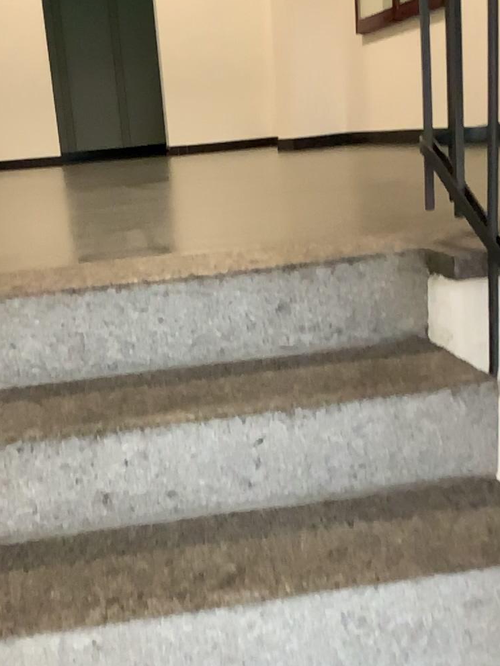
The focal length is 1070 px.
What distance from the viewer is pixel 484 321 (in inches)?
73.7

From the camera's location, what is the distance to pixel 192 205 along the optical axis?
310cm

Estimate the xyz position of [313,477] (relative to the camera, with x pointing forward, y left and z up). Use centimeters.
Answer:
(160, -10, -22)

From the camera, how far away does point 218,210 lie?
10.3ft

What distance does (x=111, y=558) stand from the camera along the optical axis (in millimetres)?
1459

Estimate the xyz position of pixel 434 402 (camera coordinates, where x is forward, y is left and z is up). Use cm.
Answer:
(162, -28, -11)

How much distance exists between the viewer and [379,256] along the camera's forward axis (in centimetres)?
195

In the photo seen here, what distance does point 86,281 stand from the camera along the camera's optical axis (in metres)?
1.84

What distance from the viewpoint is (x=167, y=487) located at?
1.57 meters

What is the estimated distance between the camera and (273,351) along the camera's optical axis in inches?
72.8

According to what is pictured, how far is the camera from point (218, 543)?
1486mm
